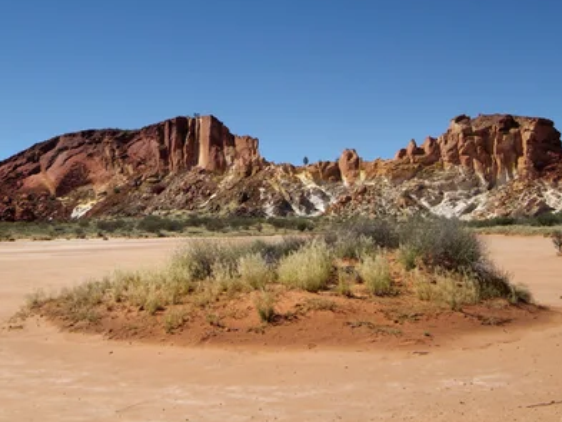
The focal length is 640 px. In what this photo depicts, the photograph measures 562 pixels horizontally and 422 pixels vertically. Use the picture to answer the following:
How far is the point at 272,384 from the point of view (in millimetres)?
7134

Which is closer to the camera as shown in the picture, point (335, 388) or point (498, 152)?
point (335, 388)

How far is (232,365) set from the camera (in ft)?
26.2

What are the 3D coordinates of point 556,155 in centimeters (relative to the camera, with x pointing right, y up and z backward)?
(3412, 693, -8073)

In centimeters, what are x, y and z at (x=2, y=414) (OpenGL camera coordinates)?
(-268, -195, -618)

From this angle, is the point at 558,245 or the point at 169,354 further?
the point at 558,245

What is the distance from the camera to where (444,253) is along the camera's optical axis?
12.0 metres

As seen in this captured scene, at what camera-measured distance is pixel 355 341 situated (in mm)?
8942

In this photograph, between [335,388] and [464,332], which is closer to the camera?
[335,388]

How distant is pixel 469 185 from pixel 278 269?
2790 inches

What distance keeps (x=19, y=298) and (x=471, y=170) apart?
72319 mm

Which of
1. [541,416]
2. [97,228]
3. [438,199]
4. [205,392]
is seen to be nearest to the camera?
[541,416]

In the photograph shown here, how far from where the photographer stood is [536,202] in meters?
70.8

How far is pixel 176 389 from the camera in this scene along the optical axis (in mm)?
6979

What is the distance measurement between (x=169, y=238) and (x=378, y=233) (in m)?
34.6

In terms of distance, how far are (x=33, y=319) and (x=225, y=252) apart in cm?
376

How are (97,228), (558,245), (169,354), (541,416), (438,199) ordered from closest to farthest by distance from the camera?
(541,416)
(169,354)
(558,245)
(97,228)
(438,199)

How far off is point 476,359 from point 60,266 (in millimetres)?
17801

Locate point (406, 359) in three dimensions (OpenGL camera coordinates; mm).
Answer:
(1547, -1831, -8076)

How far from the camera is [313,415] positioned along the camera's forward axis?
6009 millimetres

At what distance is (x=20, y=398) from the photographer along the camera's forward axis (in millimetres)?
6722

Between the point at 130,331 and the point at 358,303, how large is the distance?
3.52 meters

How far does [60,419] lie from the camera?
5.98 meters
